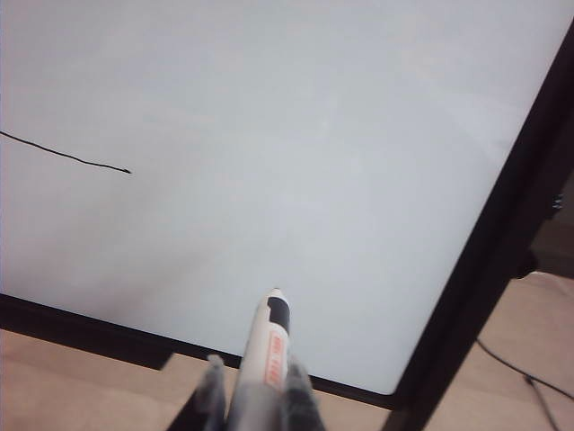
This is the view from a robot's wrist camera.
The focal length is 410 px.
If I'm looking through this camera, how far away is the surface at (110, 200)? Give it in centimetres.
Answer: It's about 34.0 centimetres away.
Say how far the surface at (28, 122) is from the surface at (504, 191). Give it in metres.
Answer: Approximately 0.357 metres.
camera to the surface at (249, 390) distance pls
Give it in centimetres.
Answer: It's about 8.5 centimetres away.
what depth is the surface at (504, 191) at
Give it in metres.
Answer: Approximately 0.282 metres.
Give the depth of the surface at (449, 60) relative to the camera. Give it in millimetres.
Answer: About 255 millimetres.
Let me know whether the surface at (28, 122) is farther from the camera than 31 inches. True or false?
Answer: false
